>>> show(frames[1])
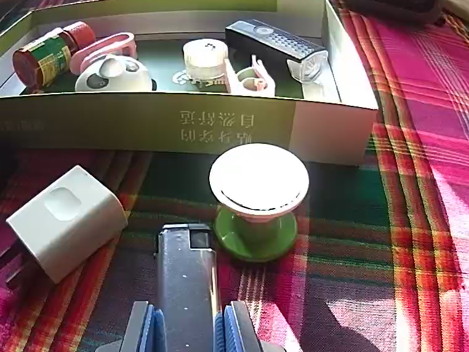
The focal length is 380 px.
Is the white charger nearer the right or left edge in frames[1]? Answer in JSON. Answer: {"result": "left"}
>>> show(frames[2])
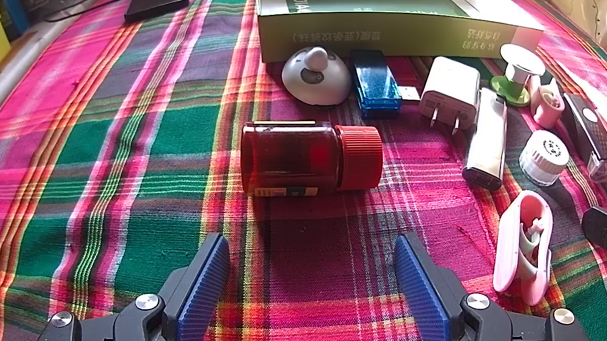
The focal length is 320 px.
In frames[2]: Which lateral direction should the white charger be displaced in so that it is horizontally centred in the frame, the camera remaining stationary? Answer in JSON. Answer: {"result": "left"}
